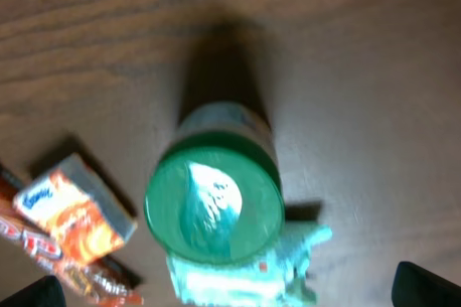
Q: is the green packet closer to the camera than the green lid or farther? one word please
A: farther
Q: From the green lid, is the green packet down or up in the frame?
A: down
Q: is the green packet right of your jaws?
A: Yes
